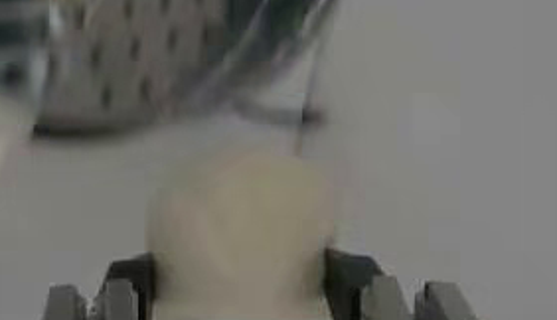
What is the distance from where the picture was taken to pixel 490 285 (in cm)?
56.1

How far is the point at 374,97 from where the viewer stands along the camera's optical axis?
0.559 meters

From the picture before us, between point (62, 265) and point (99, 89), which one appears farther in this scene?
point (62, 265)

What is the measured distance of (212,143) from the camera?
0.546 meters

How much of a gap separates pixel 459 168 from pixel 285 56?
0.270 meters

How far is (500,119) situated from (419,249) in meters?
0.135

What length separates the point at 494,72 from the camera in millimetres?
575

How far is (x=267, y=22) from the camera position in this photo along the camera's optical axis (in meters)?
0.370

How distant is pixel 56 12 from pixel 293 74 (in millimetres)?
293

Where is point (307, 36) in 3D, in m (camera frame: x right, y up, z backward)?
(0.014, 0.064, -0.340)

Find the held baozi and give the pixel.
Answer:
(243, 226)

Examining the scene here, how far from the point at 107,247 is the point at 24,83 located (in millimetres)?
199

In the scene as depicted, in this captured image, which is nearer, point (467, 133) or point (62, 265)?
point (62, 265)

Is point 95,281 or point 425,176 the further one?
point 425,176

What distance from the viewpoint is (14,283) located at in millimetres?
445

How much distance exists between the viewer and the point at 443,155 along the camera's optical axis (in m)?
0.556

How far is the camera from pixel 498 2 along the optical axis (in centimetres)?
58.0

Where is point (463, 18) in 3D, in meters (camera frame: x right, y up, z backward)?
(0.157, 0.122, -0.571)
